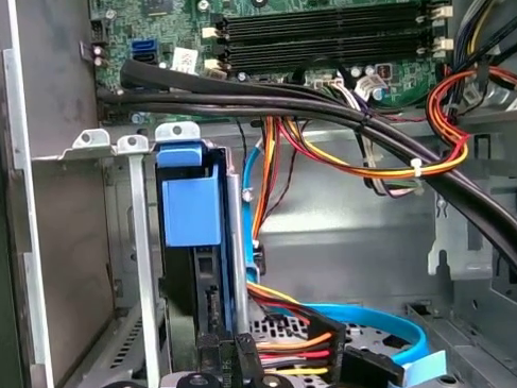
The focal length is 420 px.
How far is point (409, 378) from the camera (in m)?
0.127
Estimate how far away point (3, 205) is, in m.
0.152
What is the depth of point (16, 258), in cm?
15.7
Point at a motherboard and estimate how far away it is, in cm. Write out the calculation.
Pixel: (252, 4)
Edge pixels: (90, 17), (442, 17)
Span in the image = 442 - 90 = 352 px
Real span ≈ 23.6 cm
Depth = focal length × real span / span in the image = 420 × 23.6 / 352 = 28.2 cm
